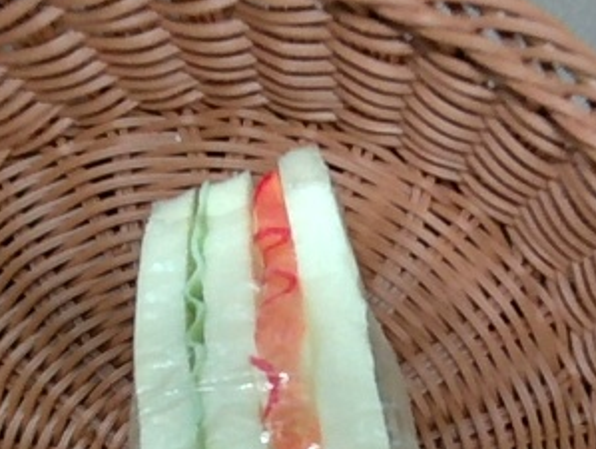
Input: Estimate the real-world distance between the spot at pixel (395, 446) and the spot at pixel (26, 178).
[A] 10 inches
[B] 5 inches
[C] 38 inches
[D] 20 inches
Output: B
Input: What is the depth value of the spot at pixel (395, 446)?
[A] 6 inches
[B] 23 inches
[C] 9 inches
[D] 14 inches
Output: A
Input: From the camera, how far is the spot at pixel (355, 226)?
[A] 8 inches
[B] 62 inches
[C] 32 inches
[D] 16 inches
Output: A
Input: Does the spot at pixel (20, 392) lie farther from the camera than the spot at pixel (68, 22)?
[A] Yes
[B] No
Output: A
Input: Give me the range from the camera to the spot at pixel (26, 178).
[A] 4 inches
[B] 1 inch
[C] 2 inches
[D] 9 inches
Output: D
